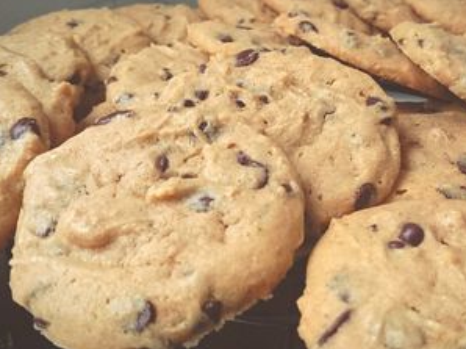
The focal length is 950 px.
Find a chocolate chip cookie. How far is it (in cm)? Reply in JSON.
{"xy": [152, 233], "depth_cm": 22.1}
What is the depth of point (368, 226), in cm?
22.8
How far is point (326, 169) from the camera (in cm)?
24.9
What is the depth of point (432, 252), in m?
0.22
